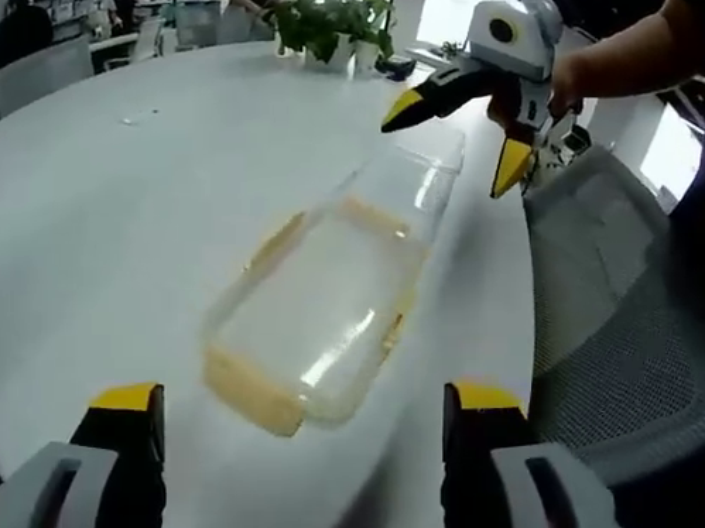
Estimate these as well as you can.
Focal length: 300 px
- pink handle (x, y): Not in this picture.
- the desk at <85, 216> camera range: 0.198 metres.
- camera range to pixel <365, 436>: 0.150 metres.
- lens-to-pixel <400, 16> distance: 3.922 metres.
